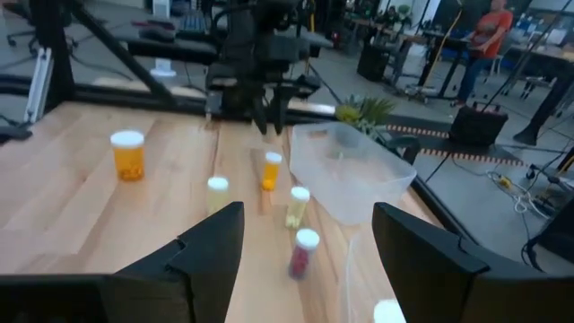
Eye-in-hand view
Operator: Could you estimate how much farther the spot at pixel <457, 56> is from the camera than the spot at pixel <528, 253>, in metres? Roughly is fine.
Robot: 2.3m
Operator: For this photo, is the spot at pixel <142, 205> or the spot at pixel <412, 211> closer to the camera?
Robot: The spot at pixel <142, 205>
Operator: Work out how far the spot at pixel <415, 88> is from the camera's viewpoint. Report lengths in metres. Roughly is fine.
Robot: 4.6m
Operator: Does the spot at pixel <136, 70> lie farther from the camera than the spot at pixel <521, 35>?
Robot: No
